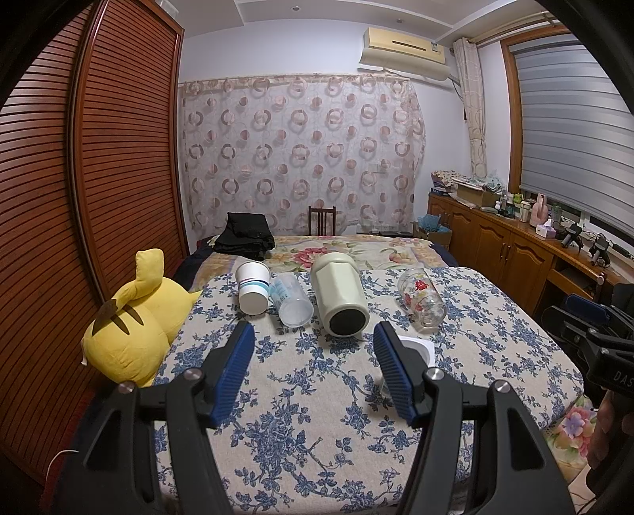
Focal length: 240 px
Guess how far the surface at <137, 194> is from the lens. 76.9 centimetres
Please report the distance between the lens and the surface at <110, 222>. 61.3 centimetres
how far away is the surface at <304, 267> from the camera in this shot 119.3 centimetres
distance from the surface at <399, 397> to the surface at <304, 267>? 112.5 centimetres
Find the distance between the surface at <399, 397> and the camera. 7.1 centimetres
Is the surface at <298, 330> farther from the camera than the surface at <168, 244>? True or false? False
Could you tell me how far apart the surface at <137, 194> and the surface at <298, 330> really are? 89.4 centimetres
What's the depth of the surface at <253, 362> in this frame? 30.5 centimetres
